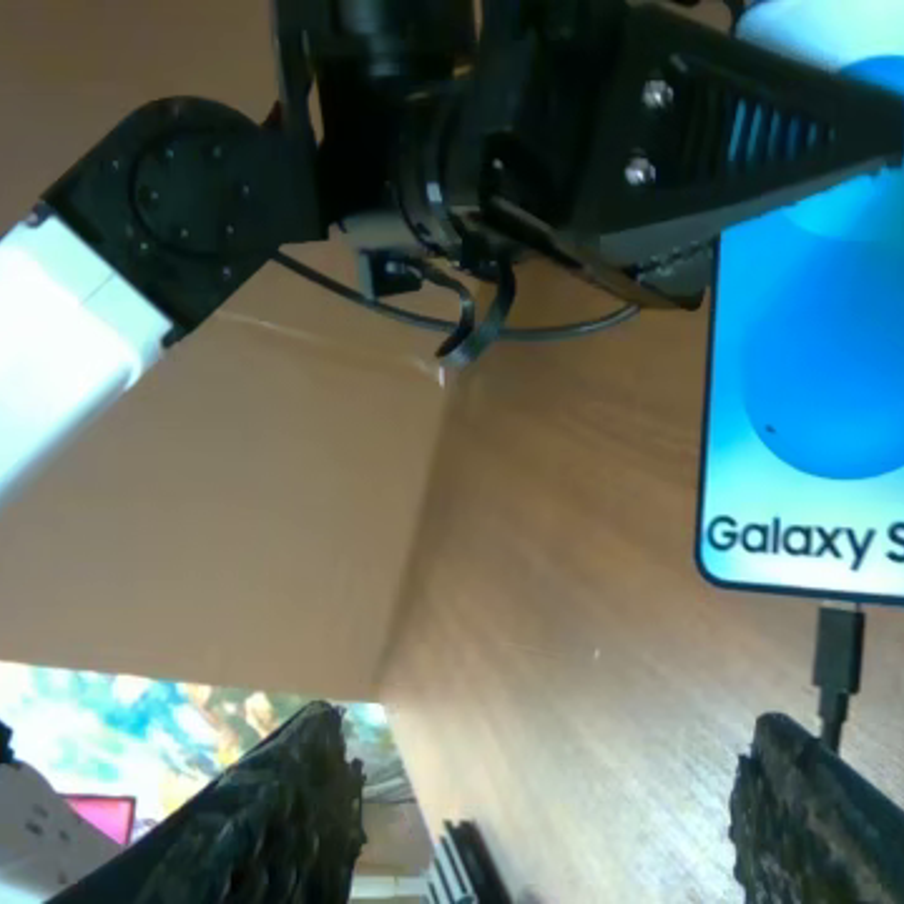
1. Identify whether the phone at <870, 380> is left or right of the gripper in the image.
right
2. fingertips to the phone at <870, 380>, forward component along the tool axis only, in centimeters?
10cm
